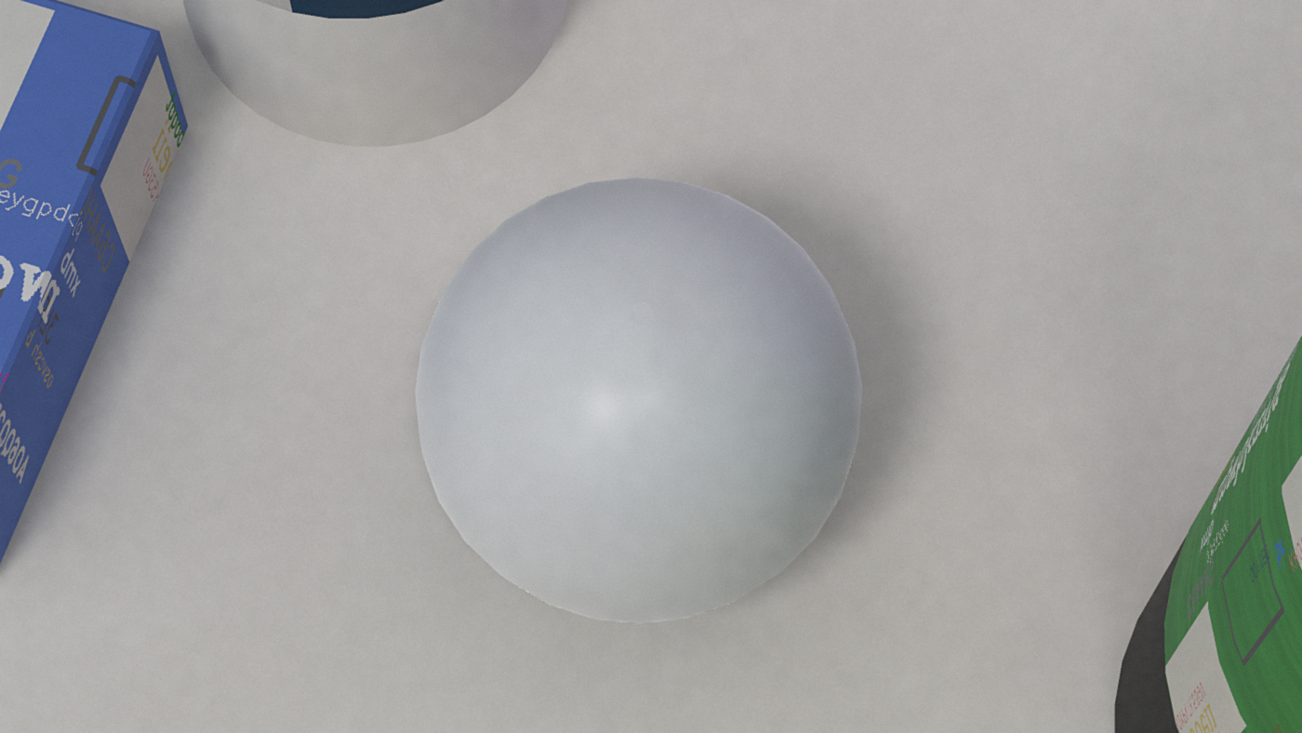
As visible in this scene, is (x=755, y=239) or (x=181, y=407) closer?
(x=755, y=239)

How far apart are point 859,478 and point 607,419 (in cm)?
6.9

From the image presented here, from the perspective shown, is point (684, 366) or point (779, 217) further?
point (779, 217)

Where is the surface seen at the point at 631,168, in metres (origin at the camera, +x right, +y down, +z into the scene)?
(-0.003, -0.030, 0.435)

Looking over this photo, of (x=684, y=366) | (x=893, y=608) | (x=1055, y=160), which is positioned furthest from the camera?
(x=1055, y=160)

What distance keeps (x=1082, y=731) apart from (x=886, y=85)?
10.4cm

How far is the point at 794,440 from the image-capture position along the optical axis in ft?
1.204

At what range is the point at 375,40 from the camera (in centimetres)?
40.5

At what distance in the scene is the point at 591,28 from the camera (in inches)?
17.46

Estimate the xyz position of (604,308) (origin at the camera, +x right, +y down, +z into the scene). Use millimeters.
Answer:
(-6, -7, 361)

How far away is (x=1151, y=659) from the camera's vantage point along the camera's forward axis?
0.376 meters

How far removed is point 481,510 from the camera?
1.219 ft

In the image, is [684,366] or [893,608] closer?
[684,366]

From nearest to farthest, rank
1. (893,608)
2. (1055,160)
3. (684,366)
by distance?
1. (684,366)
2. (893,608)
3. (1055,160)

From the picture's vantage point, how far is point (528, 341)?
0.363 metres

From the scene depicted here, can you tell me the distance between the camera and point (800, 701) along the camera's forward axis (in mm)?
404

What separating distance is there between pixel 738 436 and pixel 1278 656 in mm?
78

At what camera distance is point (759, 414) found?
14.29 inches

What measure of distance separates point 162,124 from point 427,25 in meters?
0.046

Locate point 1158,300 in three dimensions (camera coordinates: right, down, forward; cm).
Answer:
(7.5, -1.0, 42.8)

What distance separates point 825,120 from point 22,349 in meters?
0.126

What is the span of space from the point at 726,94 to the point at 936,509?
0.239 feet

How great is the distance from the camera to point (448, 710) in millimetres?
403
